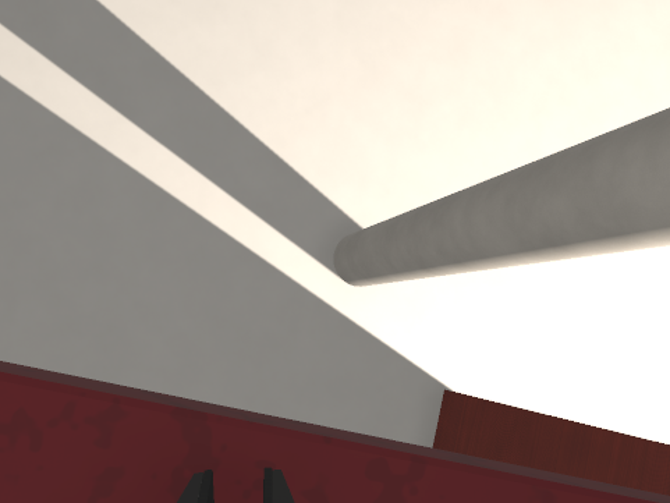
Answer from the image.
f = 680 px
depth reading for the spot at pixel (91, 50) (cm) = 104
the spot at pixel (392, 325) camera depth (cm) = 114
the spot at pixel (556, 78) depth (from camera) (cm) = 126
